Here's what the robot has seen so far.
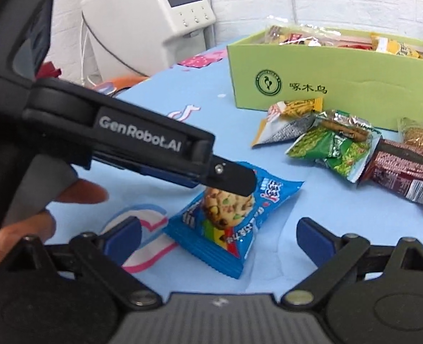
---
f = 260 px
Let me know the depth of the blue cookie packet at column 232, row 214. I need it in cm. 17.5
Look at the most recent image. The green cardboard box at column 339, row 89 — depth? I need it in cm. 26.6
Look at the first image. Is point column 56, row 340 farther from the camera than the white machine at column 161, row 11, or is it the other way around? white machine at column 161, row 11
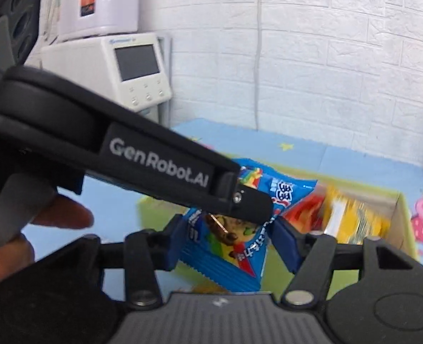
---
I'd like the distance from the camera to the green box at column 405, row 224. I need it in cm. 22.5
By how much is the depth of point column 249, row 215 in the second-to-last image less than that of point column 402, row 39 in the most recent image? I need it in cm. 27.3
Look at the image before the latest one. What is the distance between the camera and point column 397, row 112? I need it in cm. 23.9
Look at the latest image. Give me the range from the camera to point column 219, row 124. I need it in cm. 79.5
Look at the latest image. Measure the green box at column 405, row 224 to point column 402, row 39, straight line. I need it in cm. 49.9
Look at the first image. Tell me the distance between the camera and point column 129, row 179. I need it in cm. 27.3
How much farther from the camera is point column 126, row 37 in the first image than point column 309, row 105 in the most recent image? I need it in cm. 13.9
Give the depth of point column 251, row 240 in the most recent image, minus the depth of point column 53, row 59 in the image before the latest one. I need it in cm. -74.6
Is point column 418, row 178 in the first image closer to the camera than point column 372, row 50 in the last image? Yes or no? Yes.
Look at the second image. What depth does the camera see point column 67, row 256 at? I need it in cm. 7.5
